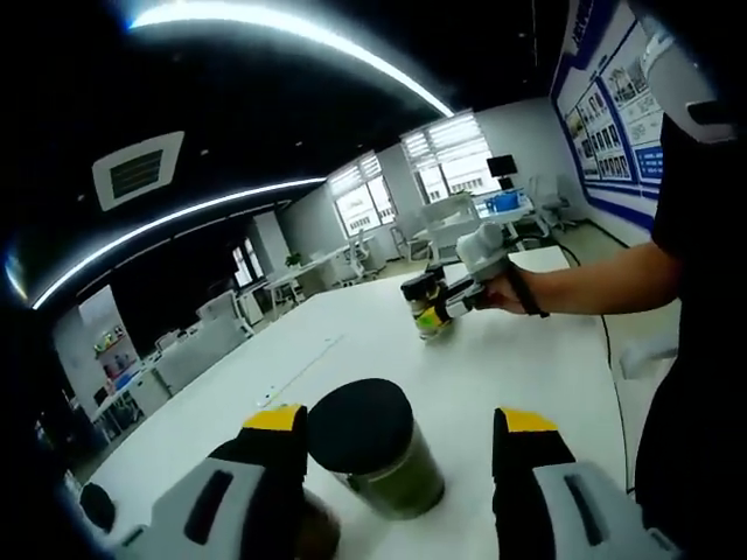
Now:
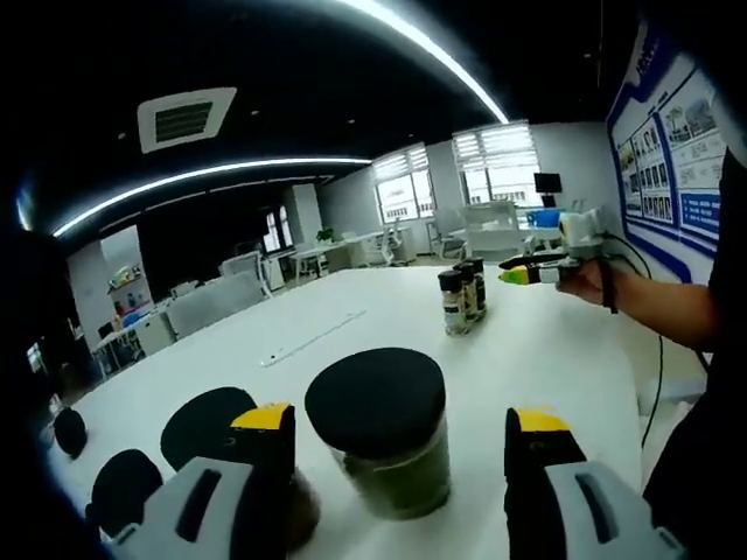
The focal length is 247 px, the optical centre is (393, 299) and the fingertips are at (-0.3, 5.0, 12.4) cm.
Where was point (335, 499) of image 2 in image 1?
[350, 516]
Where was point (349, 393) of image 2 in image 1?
[338, 423]
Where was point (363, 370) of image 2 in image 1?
[346, 401]
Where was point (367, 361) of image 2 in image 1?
[347, 391]
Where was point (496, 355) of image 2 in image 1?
[471, 352]
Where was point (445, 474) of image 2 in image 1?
[434, 475]
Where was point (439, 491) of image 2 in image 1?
[432, 491]
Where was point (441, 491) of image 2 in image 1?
[434, 491]
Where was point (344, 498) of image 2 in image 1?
[356, 512]
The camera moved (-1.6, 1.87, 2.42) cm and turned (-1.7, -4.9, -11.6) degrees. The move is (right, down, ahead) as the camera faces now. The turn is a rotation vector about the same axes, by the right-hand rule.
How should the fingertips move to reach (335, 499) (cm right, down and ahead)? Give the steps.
Same point in image 1: (350, 516)
Lens distortion: too large to triangulate
Depth by eye: about 16.0 cm
Right of the camera: about -5.2 cm
Down from the camera: about 17.8 cm
From the fingertips = (right, down, depth) - fingertips = (-5.2, 17.8, 16.0) - (-0.3, 5.0, 12.4) = (-4.9, 12.8, 3.6) cm
Would the fingertips close on that exact spot? no
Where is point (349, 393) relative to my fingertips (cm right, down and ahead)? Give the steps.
Same point in image 1: (338, 423)
Lens distortion: too large to triangulate
Depth by eye: about 13.2 cm
Right of the camera: about -2.5 cm
Down from the camera: about 5.4 cm
From the fingertips = (right, down, depth) - fingertips = (-2.5, 5.4, 13.2) - (-0.3, 5.0, 12.4) = (-2.2, 0.4, 0.8) cm
Would the fingertips close on that exact spot? maybe
